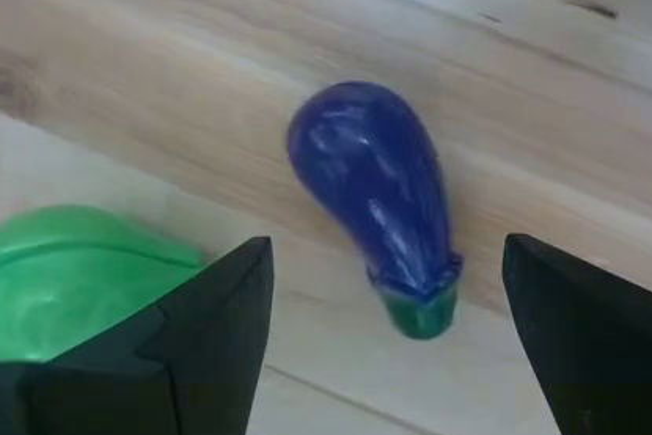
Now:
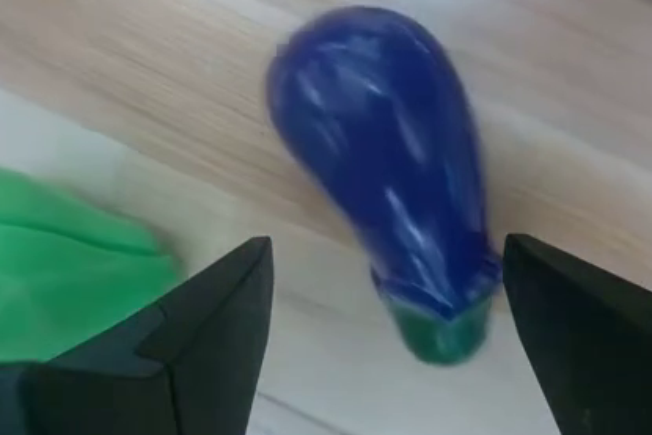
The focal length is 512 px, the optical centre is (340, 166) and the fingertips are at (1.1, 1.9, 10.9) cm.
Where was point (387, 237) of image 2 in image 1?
[378, 246]
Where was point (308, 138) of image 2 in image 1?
[317, 176]
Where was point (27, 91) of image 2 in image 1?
[96, 144]
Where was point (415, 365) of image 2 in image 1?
[400, 340]
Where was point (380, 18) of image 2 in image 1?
[366, 90]
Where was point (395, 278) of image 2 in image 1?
[384, 275]
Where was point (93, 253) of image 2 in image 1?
[162, 267]
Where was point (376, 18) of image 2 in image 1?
[362, 91]
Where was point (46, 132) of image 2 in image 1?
[111, 175]
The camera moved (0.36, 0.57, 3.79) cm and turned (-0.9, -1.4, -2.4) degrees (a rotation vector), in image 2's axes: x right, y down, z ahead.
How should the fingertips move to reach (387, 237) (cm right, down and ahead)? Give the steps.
In image 1: (378, 246)
Lens distortion: small
Corrected for the turn = (378, 246) rotated by (0.9, 1.4, 2.4) degrees = (387, 240)
Parallax in y = 240 - 237 = 3 px, too small to triangulate
Estimated depth ~ 9.1 cm
Right of the camera = (x - centre x) * depth / focal length = (387 - 340) * 9.1 / 512 = 0.8 cm
Down from the camera = (y - centre y) * depth / focal length = (237 - 166) * 9.1 / 512 = 1.3 cm
From the fingertips = (right, down, depth) - fingertips = (0.8, 1.3, 9.1) - (1.1, 1.9, 10.9) = (-0.3, -0.6, -1.8) cm
Would the fingertips close on that exact spot? maybe
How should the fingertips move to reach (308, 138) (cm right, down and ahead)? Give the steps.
In image 1: (317, 176)
Lens distortion: small
Corrected for the turn = (317, 176) rotated by (0.9, 1.4, 2.4) degrees = (329, 167)
Parallax in y = 167 - 138 = 29 px
Pixels from centre = 167 - 166 = 1 px
Depth = (focal length * move down - pixels from centre * move ahead) / parallax = (512 * 0.57 - 1 * 3.79) / 29 = (291.84 - 3.79) / 29 = 288.05 / 29 = 9.9 cm
Right of the camera = (x - centre x) * depth / focal length = (308 - 340) * 9.9 / 512 = -0.6 cm
Down from the camera = (y - centre y) * depth / focal length = (138 - 166) * 9.9 / 512 = -0.5 cm
From the fingertips = (right, down, depth) - fingertips = (-0.6, -0.5, 9.9) - (1.1, 1.9, 10.9) = (-1.7, -2.4, -1.0) cm
Would the fingertips close on that exact spot? no
